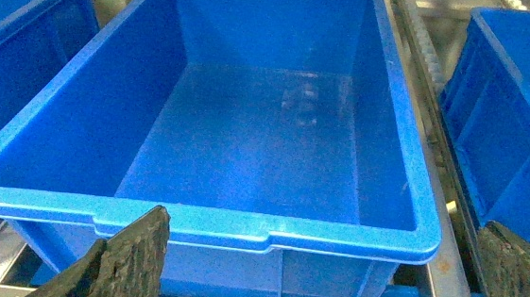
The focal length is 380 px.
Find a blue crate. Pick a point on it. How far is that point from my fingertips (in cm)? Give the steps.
Where the fingertips would meet: at (321, 222), depth: about 10.2 cm
Blue crate: at (241, 103), depth: about 65.3 cm
Forward = object depth - fingertip depth = 65.3 - 10.2 = 55.1 cm
Right of the fingertips: about -9.0 cm
Down from the fingertips: about -9.0 cm
Straight-line distance = sqrt(forward^2 + right^2 + down^2) = sqrt(55.1^2 + (-9.0)^2 + (-9.0)^2) = 56.6 cm
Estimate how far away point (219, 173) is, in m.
0.522
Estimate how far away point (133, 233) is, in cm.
8.7
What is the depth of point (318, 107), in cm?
65.4
